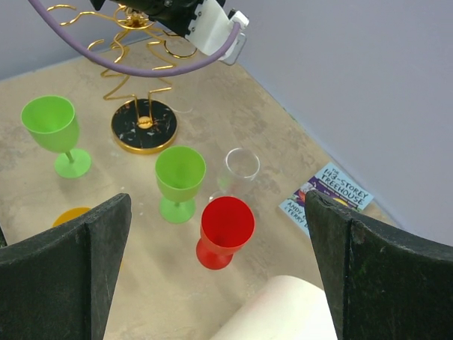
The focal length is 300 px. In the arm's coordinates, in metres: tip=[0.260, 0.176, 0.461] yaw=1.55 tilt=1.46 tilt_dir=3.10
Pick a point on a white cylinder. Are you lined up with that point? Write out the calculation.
White cylinder: at (289, 309)
Going straight down, the gripper lands at: (176, 306)
Gap right in the picture ≈ 0.124 m
Gap up in the picture ≈ -0.027 m
Picture right, in the arm's axes = (cos(yaw), sin(yaw)) = (cos(1.55), sin(1.55)) = (0.021, 1.000)
Picture up, in the arm's axes = (-sin(yaw), cos(yaw)) = (-1.000, 0.021)
Move = gap right * picture right + gap up * picture up = 0.124 * (0.021, 1.000) + (-0.027) * (-1.000, 0.021) = (0.030, 0.123) m
New position = tip + move = (0.260, 0.176) + (0.030, 0.123) = (0.290, 0.299) m
Length of the move = sqrt(0.030^2 + 0.123^2) = 0.127 m
Lined up (within 0.02 m)? 0.127 >= 0.02, so no
